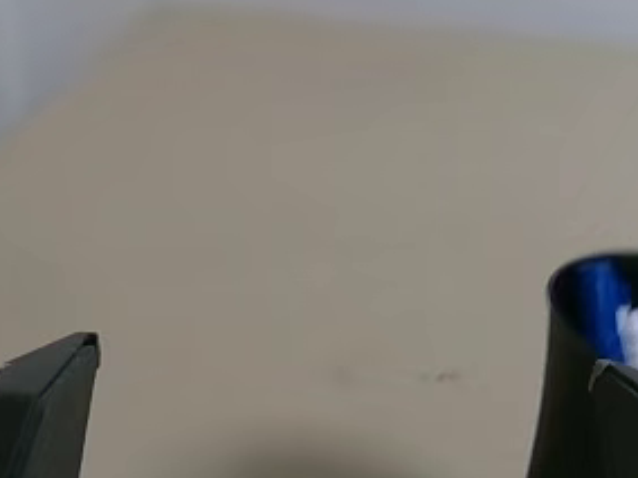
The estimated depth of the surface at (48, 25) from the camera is 109cm.
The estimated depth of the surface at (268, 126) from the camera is 69cm.
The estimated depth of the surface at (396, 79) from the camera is 83cm.
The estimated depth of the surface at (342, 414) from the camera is 38cm.
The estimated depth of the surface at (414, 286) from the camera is 49cm.
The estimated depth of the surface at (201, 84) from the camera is 77cm.
